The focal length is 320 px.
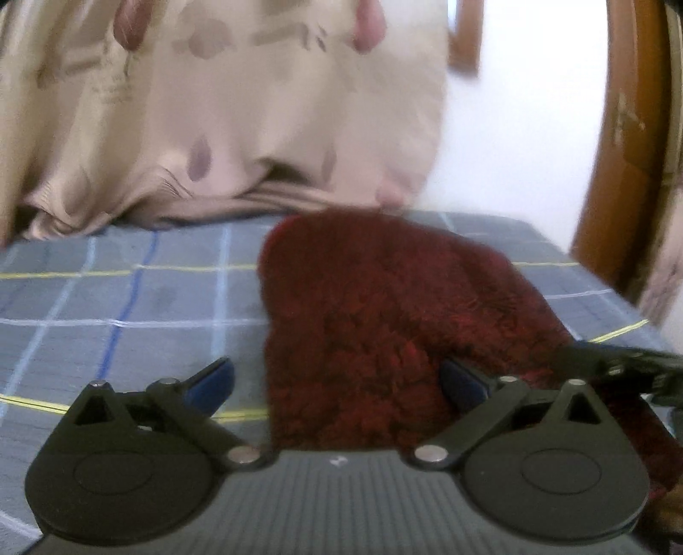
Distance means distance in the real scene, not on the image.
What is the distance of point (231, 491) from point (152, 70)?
1.937ft

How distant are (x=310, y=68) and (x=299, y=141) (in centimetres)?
12.0

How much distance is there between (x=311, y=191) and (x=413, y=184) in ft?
0.649

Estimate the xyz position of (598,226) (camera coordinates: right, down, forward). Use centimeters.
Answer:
(80.0, -16.4, 72.2)

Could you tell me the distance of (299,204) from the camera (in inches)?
20.69

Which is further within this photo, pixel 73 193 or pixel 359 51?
pixel 359 51

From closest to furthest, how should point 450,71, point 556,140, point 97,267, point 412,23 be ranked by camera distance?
point 97,267 → point 412,23 → point 450,71 → point 556,140

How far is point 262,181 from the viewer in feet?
1.672

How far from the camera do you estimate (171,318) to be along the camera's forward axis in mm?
276

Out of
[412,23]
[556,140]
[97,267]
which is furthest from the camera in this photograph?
[556,140]

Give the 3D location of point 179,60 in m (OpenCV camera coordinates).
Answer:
(-0.276, -0.378, 0.395)

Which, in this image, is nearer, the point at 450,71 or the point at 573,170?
the point at 450,71

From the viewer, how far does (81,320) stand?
243 mm

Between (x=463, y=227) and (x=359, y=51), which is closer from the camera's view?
(x=359, y=51)

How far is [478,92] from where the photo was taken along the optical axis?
52.4 centimetres

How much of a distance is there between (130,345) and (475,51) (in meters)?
0.729

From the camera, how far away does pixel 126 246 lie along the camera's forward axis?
377 millimetres

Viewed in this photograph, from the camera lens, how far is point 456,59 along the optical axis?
47.5 cm

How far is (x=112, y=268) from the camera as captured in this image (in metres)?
0.330

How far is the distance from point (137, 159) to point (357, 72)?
0.422 metres

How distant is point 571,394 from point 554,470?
3.9 cm

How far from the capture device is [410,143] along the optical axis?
21.62 inches

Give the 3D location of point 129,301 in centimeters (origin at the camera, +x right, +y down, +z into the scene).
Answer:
(-22.4, 2.3, 28.6)
